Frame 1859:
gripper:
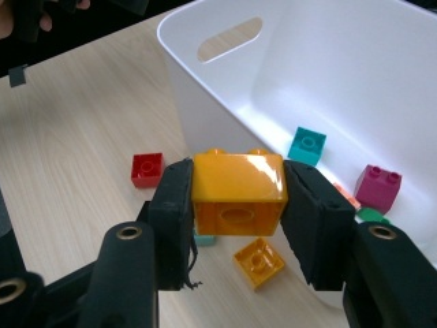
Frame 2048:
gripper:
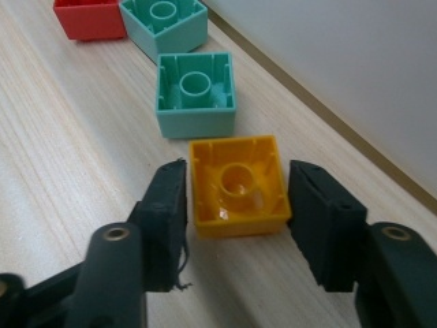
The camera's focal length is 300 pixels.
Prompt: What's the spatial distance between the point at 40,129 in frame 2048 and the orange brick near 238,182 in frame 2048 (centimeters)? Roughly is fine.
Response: Close to 10 centimetres.

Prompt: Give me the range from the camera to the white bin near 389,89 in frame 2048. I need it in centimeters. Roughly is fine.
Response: Estimated at 10 centimetres.

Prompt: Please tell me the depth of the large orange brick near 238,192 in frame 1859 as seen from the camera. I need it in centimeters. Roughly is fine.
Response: About 9 centimetres from the camera.

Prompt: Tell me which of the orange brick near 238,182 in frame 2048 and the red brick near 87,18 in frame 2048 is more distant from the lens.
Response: The red brick lies farther out.

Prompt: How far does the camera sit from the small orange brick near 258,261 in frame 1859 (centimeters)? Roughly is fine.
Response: The small orange brick near 258,261 in frame 1859 sits about 26 centimetres away.

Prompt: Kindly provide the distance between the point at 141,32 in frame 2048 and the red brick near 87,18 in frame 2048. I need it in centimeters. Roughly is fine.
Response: Somewhere around 3 centimetres.

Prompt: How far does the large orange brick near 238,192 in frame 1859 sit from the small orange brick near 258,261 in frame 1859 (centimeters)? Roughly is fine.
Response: Roughly 18 centimetres.

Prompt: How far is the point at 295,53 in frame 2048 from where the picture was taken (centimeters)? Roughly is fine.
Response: Its depth is about 13 centimetres.

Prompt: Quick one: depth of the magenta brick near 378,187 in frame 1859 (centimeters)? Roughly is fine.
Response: 28 centimetres from the camera.

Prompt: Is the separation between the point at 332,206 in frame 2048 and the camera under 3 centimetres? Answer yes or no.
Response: no

